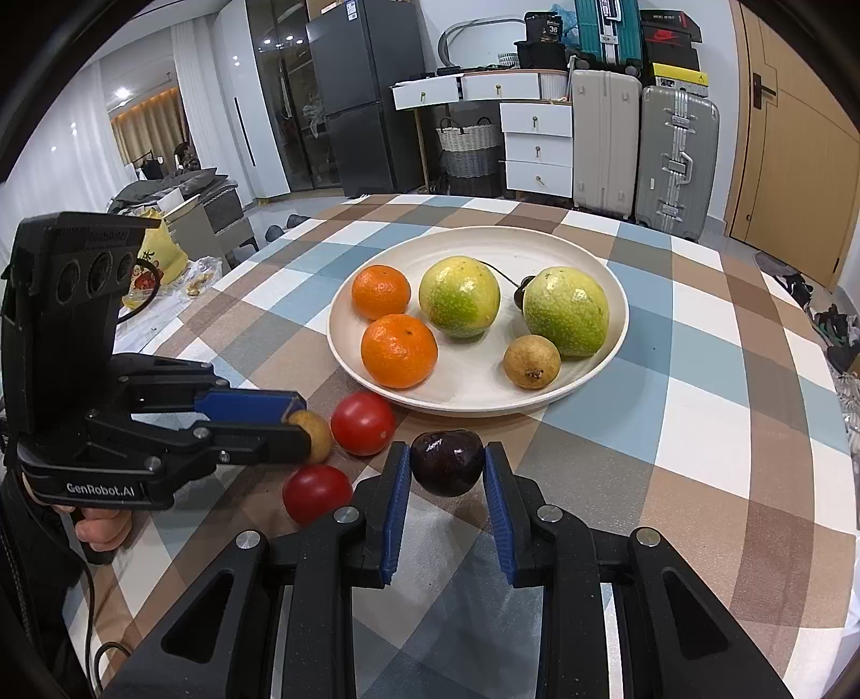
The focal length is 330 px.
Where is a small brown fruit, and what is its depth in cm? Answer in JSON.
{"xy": [531, 362], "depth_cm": 16.0}
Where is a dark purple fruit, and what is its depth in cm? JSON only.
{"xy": [448, 463], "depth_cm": 11.3}
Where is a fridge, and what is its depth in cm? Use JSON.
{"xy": [366, 97], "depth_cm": 140.2}
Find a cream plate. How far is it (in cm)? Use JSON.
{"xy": [602, 269], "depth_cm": 21.1}
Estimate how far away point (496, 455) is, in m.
0.112
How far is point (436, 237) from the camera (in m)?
0.275
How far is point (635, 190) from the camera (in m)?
1.137
